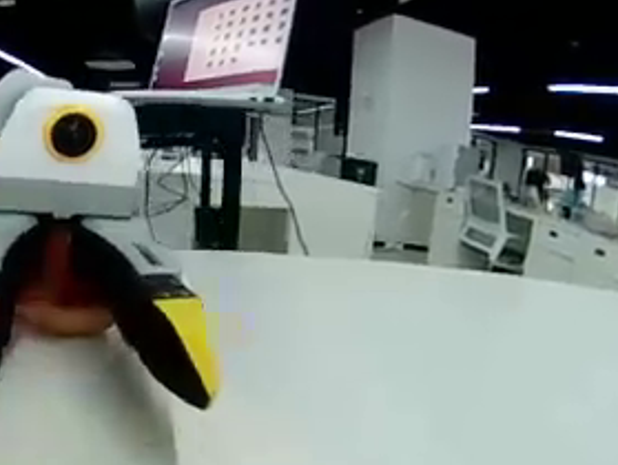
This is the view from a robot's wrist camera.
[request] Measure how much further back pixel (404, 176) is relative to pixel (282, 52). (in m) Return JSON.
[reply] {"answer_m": 3.97}
